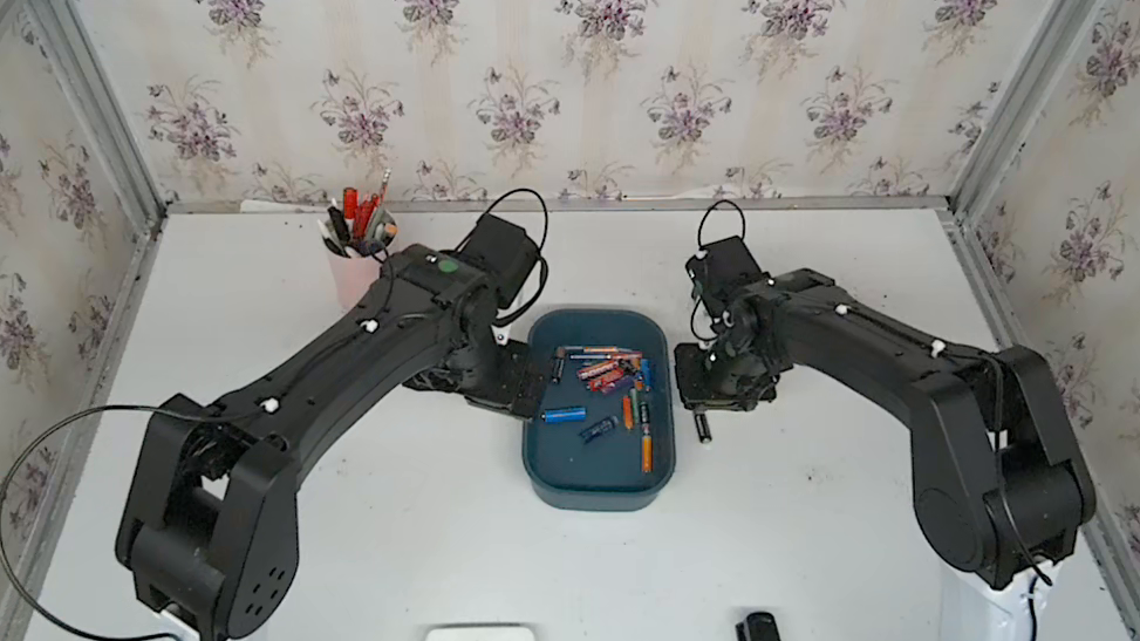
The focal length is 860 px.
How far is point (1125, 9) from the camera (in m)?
0.97
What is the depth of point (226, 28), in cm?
105.5
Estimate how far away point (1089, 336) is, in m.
1.04
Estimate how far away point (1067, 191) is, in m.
1.07
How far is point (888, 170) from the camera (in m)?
1.25
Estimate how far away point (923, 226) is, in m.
1.24
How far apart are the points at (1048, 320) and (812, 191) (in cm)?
35.0
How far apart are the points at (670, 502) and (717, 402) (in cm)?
13.0
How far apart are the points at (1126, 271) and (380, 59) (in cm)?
92.3
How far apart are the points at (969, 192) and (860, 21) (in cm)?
34.4
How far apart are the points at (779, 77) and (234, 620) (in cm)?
93.9
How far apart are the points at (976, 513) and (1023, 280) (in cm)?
78.0
